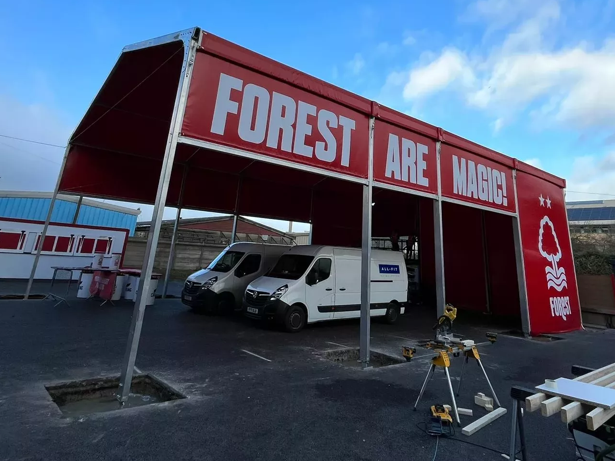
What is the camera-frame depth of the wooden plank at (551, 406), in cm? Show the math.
Edges: (540, 412), (565, 401)
Real size across the line of sight ≈ 18.1 cm
Apparent size = √((565 − 540)² + (412 − 401)²) = 27 px
Focal length ≈ 340 px
Distance = focal length × real size / apparent size = 340 × 18.1 / 27 = 227.9 cm
